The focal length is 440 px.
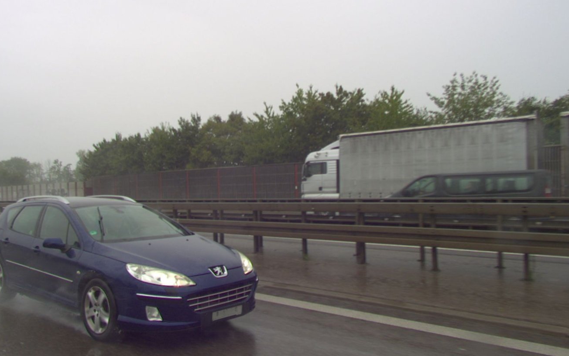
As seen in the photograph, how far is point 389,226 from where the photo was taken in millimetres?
7885

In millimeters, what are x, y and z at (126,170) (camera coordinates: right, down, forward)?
(-16660, -780, 44373)

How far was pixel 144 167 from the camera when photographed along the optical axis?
4842 centimetres

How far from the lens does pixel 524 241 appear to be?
6838 millimetres

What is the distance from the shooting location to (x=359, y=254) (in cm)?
943

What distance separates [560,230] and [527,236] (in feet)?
4.49

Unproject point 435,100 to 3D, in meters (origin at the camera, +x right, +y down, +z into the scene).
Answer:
(9.95, -4.99, 30.64)

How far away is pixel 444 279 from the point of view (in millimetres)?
18290

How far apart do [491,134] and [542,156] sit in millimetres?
1821

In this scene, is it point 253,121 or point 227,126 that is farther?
point 227,126

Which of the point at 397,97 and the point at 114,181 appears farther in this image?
the point at 114,181

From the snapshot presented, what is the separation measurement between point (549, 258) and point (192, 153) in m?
36.7

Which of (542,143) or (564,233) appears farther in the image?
(542,143)

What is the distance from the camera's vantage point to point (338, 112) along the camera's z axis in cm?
3303

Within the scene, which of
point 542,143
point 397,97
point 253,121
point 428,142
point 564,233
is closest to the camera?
point 564,233

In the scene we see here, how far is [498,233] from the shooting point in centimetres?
697

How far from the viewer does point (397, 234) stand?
7.92 m

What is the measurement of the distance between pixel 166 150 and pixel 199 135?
12.6 feet

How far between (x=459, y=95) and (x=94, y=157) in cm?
4030

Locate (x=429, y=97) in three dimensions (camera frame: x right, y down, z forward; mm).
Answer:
(9514, -5229, 30627)

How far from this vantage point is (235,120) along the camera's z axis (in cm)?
4365

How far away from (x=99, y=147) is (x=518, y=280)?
5182 centimetres

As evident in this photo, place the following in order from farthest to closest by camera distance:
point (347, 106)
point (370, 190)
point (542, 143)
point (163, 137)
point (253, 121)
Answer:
point (163, 137) > point (253, 121) > point (347, 106) > point (370, 190) > point (542, 143)
